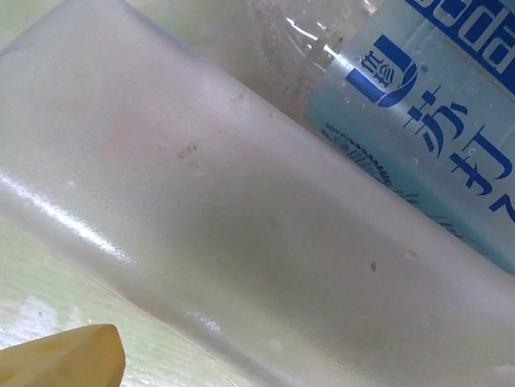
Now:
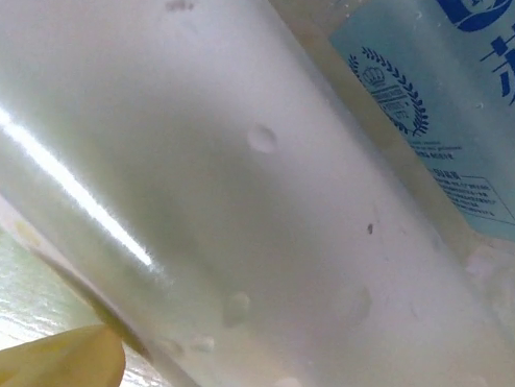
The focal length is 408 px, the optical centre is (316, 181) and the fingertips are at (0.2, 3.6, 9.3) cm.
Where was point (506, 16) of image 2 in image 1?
[414, 89]
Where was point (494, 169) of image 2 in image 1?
[448, 209]
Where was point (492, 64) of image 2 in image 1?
[413, 128]
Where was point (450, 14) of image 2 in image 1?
[369, 96]
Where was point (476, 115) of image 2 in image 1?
[416, 168]
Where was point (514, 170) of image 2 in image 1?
[462, 209]
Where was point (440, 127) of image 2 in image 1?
[398, 180]
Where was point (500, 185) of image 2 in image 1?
[458, 222]
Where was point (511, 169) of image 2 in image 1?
[459, 208]
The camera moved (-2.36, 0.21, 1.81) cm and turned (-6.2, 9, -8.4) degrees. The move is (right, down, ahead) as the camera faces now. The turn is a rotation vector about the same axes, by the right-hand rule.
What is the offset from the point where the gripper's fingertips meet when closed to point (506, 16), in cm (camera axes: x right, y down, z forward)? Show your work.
In image 1: (414, 89)
Lens distortion: small
Without the rotation = (414, 89) rotated by (6.2, -9, 8.4) degrees = (366, 55)
Disparity in x = 366 - 506 = -140 px
Pixels from centre = 366 - 316 = 50 px
Depth = (focal length * move right - pixels from centre * move ahead) / disparity = (408 * (-2.36) - 50 * 1.81) / (-140) = (-962.88 - 90.5) / (-140) = -1053.38 / (-140) = 7.5 cm
Right of the camera = (x - centre x) * depth / focal length = (506 - 316) * 7.5 / 408 = 3.5 cm
Down from the camera = (y - centre y) * depth / focal length = (16 - 181) * 7.5 / 408 = -3.0 cm
Offset = (right, down, depth) - fingertips = (3.5, -3.0, 7.5) - (0.2, 3.6, 9.3) = (3.3, -6.6, -1.8) cm
Between the fingers? no
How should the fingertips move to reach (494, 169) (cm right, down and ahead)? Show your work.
In image 1: (448, 209)
Lens distortion: small
Without the rotation = (448, 209) rotated by (6.2, -9, 8.4) degrees = (378, 178)
Disparity in x = 378 - 494 = -116 px
Pixels from centre = 378 - 316 = 62 px
Depth = (focal length * move right - pixels from centre * move ahead) / disparity = (408 * (-2.36) - 62 * 1.81) / (-116) = (-962.88 - 112.22) / (-116) = -1075.1 / (-116) = 9.3 cm
Right of the camera = (x - centre x) * depth / focal length = (494 - 316) * 9.3 / 408 = 4.1 cm
Down from the camera = (y - centre y) * depth / focal length = (169 - 181) * 9.3 / 408 = -0.3 cm
Offset = (right, down, depth) - fingertips = (4.1, -0.3, 9.3) - (0.2, 3.6, 9.3) = (3.9, -3.9, 0.0) cm
Between the fingers? no
